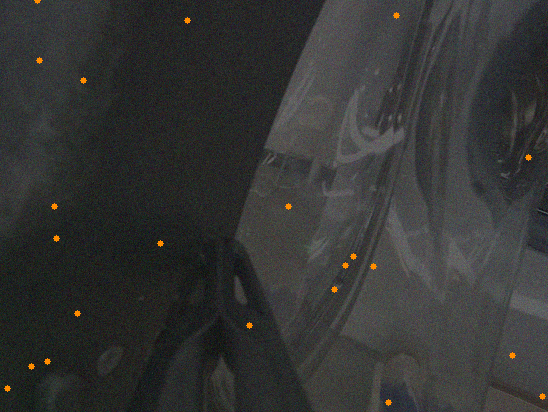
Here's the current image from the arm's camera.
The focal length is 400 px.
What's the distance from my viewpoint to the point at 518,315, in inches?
21.1 inches from the camera.
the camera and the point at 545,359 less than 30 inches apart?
yes
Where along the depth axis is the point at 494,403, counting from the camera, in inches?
It's roughly 21.5 inches from the lens.
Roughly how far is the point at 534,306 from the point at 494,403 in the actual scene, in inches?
Around 5.5 inches, point to point.
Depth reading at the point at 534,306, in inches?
It's about 21.0 inches away.
